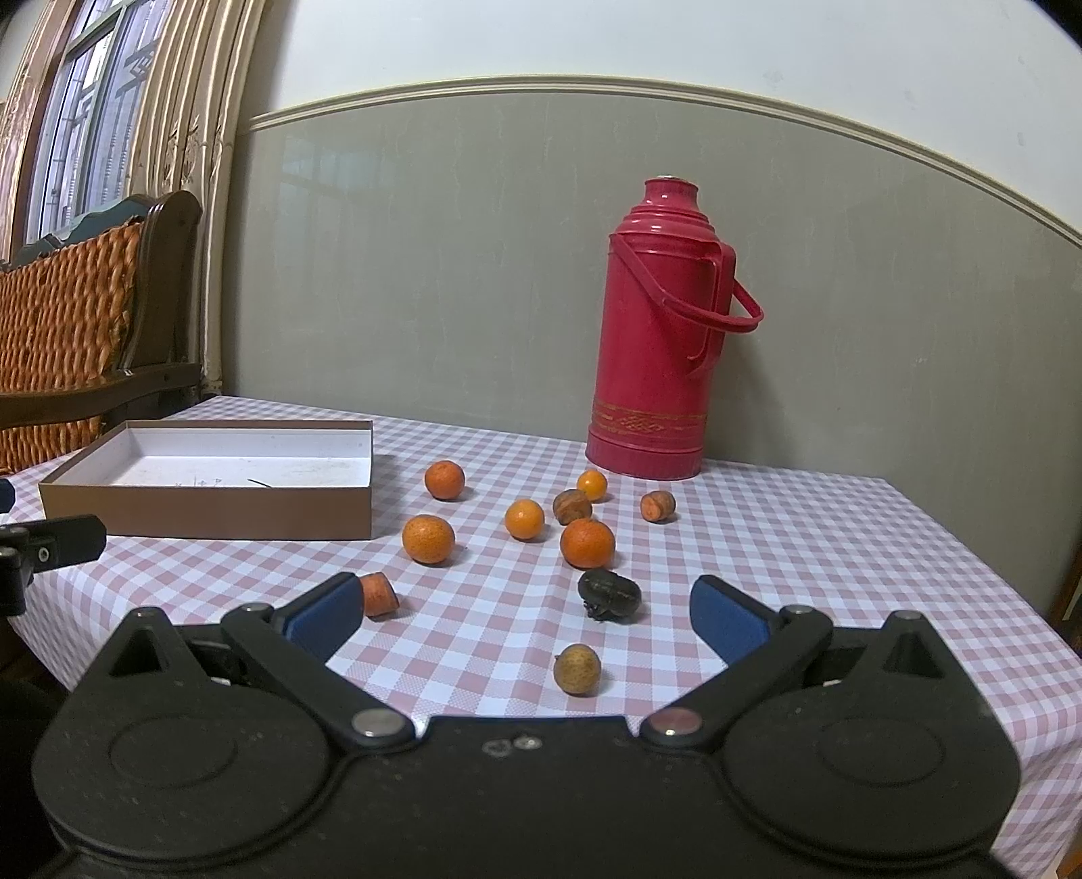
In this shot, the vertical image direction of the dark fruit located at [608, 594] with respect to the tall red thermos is down.
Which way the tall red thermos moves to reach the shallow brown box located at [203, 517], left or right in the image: left.
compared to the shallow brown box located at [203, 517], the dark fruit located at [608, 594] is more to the right in this shot.
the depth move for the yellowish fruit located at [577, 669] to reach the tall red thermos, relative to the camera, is farther
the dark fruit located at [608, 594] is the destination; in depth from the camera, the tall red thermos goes closer
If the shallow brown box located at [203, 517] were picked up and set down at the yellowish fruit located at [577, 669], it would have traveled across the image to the right.
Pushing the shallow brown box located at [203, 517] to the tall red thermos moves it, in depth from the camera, farther
